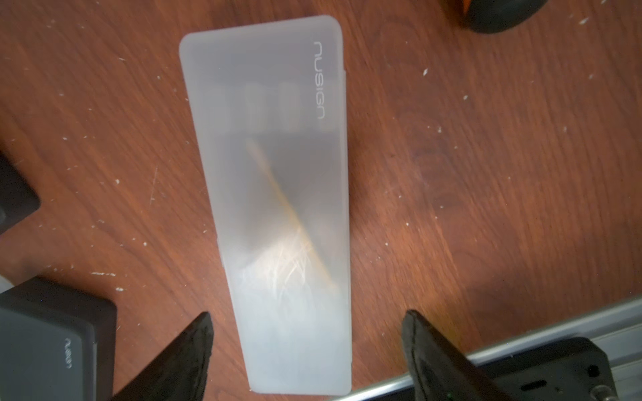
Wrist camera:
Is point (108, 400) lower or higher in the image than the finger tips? Point (108, 400) is lower in the image.
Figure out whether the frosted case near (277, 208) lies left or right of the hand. Left!
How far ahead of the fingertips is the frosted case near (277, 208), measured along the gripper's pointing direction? 1.6in in the pointing direction.
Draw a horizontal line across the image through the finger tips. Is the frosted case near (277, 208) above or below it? In the image, the frosted case near (277, 208) is above the finger tips.
